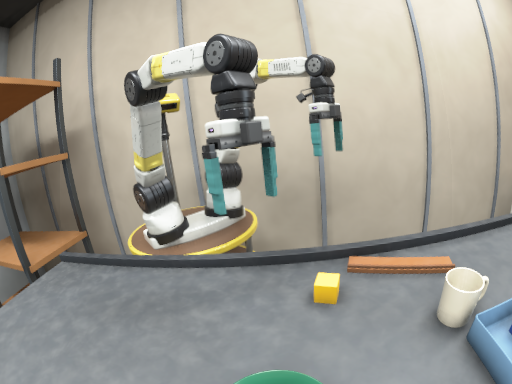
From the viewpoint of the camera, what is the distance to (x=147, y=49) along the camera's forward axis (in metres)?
1.336

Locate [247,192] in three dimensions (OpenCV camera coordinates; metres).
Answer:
(-0.052, 0.003, 1.524)

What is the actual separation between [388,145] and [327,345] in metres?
1.341

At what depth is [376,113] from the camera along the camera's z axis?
1.329m

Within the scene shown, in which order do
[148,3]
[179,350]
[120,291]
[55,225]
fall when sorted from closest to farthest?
[179,350] < [120,291] < [148,3] < [55,225]

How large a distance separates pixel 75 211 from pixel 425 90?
7.599 ft

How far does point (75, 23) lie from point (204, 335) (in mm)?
2269

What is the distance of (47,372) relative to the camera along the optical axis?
270 mm

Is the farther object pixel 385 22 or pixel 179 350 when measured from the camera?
pixel 385 22

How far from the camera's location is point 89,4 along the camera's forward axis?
1.230m

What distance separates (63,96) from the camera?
1.455 metres

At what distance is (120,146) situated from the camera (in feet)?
4.983

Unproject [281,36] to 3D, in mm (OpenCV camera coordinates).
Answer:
(149, -910, 1263)

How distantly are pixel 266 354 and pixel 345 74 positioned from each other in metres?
1.430

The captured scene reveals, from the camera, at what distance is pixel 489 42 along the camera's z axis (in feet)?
3.412

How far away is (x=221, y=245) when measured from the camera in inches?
33.14

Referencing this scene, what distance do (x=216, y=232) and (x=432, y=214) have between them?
1.478m

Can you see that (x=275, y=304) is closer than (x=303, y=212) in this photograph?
Yes

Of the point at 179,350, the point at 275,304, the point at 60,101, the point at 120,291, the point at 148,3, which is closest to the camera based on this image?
the point at 179,350

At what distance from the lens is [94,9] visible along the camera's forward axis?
1260mm

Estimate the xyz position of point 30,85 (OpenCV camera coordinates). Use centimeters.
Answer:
(-121.7, -57.5, 86.8)

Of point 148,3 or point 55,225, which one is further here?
point 55,225

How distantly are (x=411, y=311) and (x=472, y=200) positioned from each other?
1675 millimetres
